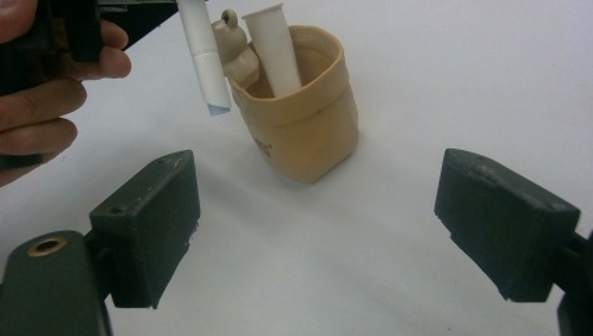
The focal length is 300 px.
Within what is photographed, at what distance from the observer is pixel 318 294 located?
0.540 feet

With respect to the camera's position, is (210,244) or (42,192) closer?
(210,244)

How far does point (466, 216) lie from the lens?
3.34 inches

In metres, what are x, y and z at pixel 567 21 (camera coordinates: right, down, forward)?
(0.215, -0.117, 0.240)

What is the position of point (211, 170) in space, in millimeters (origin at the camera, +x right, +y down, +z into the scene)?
(-68, 1, 248)

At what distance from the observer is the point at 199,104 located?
313 mm

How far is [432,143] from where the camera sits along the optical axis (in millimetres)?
204

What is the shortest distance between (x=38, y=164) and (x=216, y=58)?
0.119 meters

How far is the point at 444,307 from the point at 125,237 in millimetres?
144

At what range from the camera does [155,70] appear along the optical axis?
39.1 cm

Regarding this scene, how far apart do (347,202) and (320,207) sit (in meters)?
0.017

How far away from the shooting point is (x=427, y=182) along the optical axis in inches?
7.40

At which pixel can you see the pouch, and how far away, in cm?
(305, 116), 16.7 cm

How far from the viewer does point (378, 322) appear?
148 millimetres

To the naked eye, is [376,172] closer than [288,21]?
Yes

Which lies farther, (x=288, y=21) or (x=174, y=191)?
(x=288, y=21)

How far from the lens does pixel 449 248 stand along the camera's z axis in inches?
6.32
